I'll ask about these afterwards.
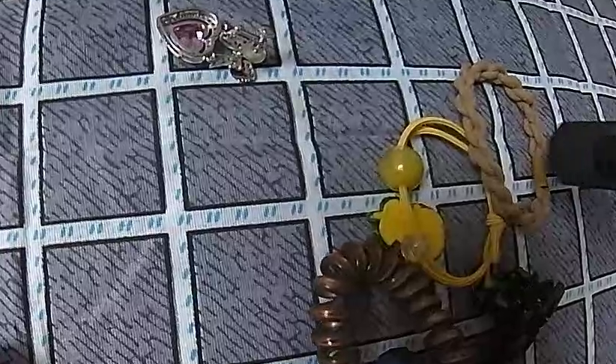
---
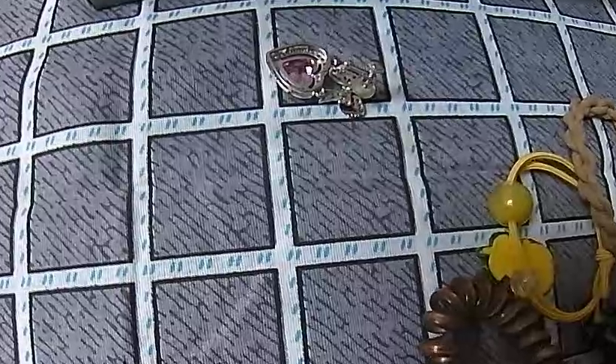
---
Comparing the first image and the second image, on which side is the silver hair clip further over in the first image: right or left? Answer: left
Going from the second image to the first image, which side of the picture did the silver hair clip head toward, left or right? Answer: left
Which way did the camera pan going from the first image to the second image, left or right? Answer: left
